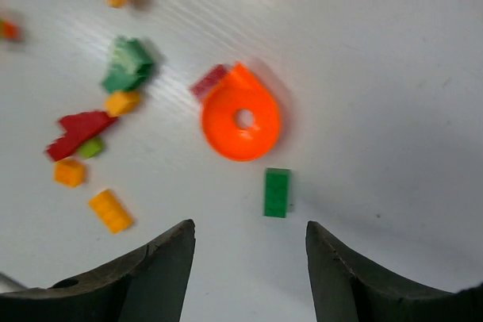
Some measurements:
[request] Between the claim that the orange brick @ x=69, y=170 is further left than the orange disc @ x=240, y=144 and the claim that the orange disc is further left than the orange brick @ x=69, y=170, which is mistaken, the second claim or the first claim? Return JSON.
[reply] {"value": "the second claim"}
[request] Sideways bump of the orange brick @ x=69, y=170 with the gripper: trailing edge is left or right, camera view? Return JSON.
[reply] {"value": "right"}
